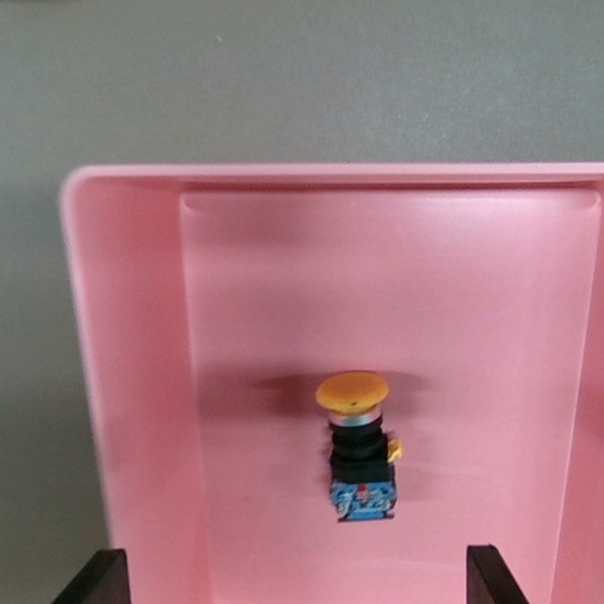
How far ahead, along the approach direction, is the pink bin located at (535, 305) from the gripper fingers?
Roughly 15.0 cm.
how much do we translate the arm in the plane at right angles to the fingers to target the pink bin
Shift it 11.9 cm right and 6.6 cm up.
